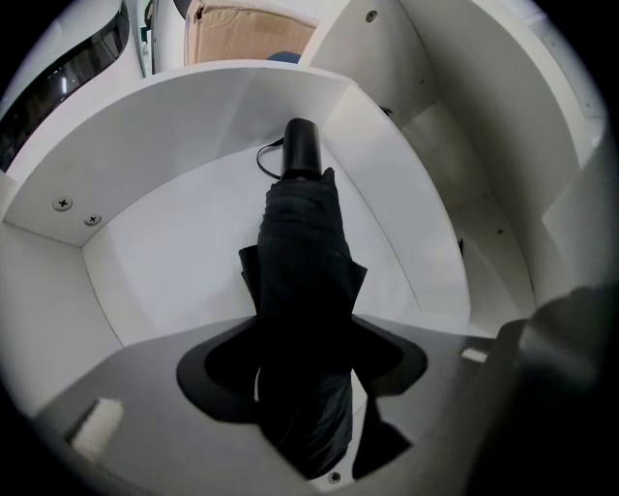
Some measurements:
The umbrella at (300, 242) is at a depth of 6.8 centimeters.
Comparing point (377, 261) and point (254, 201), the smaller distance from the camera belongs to point (254, 201).
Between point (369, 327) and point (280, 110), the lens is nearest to point (369, 327).
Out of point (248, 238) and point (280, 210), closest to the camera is point (280, 210).
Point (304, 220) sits 7.3 centimeters from the camera.
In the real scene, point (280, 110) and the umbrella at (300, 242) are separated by 12.6 centimeters, point to point.
